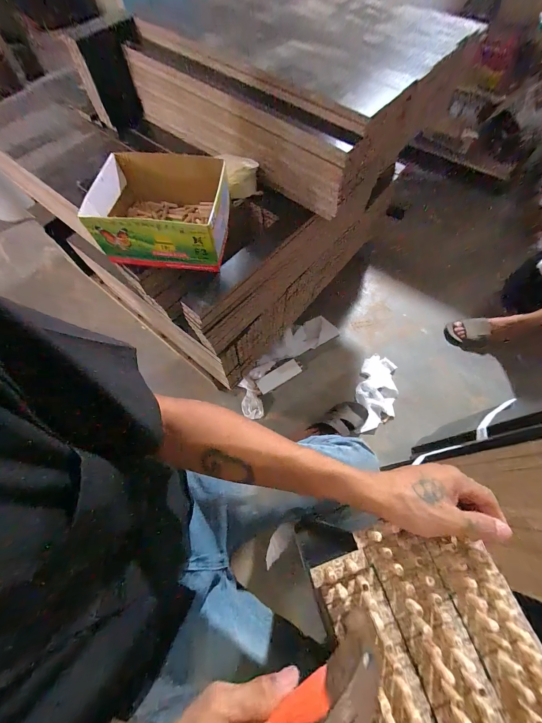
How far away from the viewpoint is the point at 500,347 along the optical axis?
1.040 m

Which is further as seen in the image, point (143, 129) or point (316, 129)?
point (143, 129)

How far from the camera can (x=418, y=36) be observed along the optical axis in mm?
541

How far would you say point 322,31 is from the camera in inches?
25.69

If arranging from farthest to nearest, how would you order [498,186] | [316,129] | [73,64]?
1. [498,186]
2. [73,64]
3. [316,129]

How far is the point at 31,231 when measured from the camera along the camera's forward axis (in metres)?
1.269

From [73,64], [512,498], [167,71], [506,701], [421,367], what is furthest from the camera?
[421,367]

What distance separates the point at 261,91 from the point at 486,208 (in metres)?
1.316

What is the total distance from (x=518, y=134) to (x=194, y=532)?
1756 millimetres

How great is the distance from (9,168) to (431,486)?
1272mm

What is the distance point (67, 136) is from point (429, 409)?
1.450 metres

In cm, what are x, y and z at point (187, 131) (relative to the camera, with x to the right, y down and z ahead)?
(-21.8, -60.3, 72.7)

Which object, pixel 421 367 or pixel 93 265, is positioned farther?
pixel 421 367

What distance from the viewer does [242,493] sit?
1.535 ft

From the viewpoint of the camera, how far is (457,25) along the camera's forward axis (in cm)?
57.1

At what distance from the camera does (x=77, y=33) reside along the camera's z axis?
0.679m

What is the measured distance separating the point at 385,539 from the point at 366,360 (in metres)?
0.866

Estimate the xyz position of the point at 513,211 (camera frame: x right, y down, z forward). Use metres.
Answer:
(1.129, -0.697, 1.291)

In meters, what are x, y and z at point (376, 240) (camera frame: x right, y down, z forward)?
(0.490, -0.562, 1.292)

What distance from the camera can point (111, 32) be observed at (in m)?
0.598

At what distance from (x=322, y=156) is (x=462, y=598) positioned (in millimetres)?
716

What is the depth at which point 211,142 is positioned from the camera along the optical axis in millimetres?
714

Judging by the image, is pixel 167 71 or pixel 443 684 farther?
pixel 167 71
